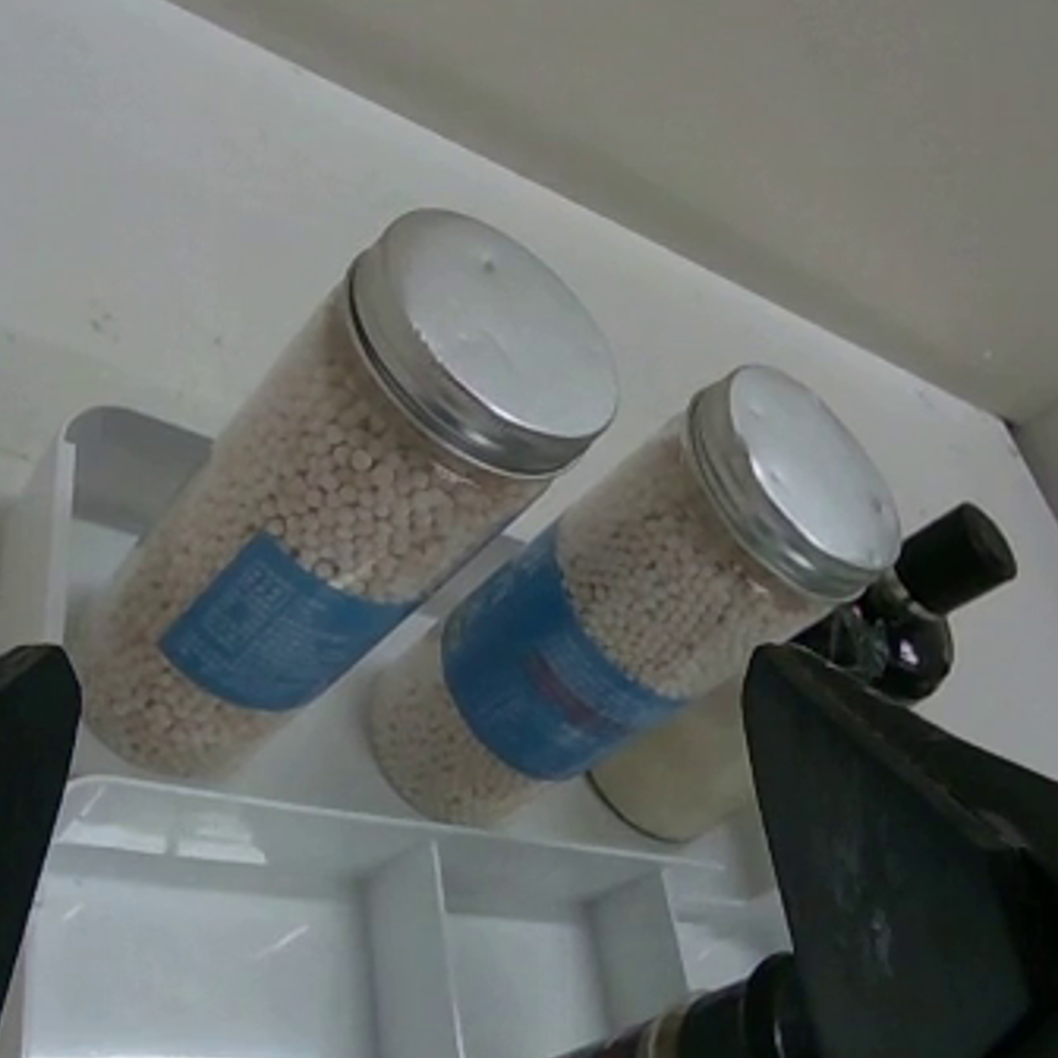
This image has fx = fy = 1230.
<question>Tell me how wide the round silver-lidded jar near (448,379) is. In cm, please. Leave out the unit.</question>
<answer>5.4</answer>
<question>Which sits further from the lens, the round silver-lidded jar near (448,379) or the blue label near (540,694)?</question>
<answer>blue label</answer>
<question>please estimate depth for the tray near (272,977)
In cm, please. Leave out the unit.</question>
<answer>29.6</answer>
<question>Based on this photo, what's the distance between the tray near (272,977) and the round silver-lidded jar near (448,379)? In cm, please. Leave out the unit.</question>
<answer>16.1</answer>
